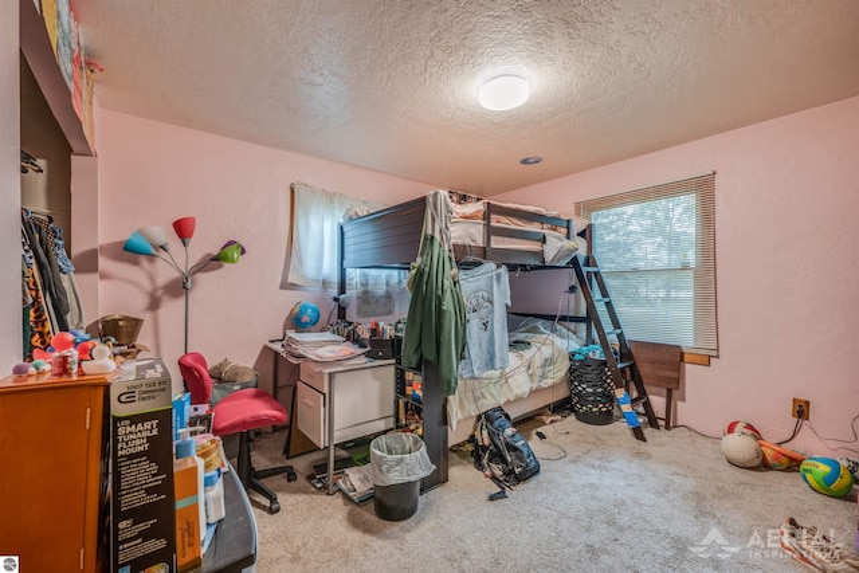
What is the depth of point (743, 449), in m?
2.381
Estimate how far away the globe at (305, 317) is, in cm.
311.1
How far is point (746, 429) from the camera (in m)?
2.639
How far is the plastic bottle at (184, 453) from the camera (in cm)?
71.2
